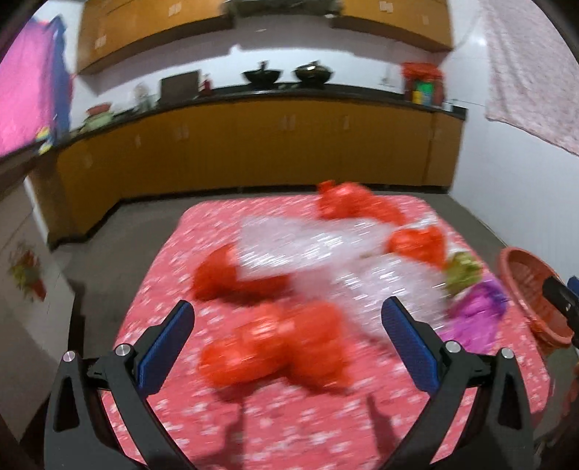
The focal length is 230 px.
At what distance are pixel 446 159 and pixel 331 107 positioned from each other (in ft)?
3.658

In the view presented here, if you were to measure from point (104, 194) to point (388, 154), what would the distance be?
228.2cm

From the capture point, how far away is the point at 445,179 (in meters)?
1.646

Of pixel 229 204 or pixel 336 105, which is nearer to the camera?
pixel 229 204

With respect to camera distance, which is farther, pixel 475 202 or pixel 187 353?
pixel 475 202

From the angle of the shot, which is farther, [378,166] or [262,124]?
[378,166]

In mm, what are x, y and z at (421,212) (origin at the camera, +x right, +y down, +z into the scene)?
(282, -49, 426)

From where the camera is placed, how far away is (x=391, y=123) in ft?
4.581

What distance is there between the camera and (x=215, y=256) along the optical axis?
0.793ft

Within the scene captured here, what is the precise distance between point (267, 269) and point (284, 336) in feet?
0.225

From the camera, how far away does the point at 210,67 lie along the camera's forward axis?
150.9 cm

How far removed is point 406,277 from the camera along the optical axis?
0.186m

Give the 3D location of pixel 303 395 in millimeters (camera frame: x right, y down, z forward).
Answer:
(12, 138, 159)

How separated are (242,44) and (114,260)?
77.30 inches

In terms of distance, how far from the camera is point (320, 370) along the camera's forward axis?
0.145 meters

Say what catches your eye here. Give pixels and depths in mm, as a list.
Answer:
- desk (289, 430): 131 mm

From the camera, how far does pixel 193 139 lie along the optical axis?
4.589 feet

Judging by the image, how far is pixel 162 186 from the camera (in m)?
1.574
